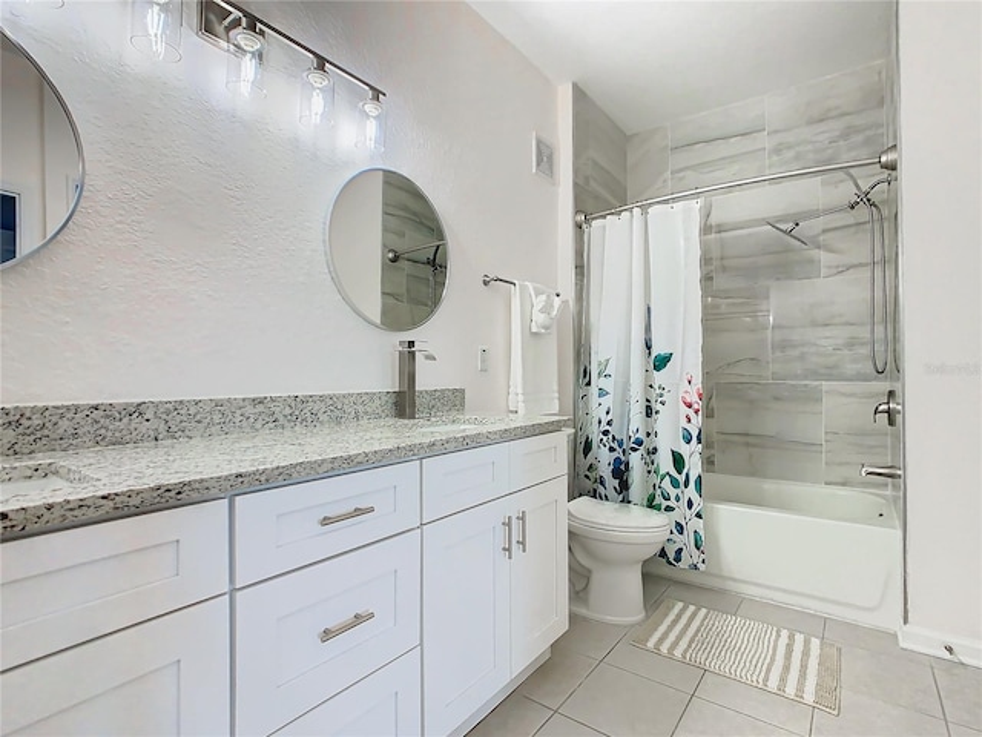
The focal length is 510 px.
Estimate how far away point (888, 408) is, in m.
2.137
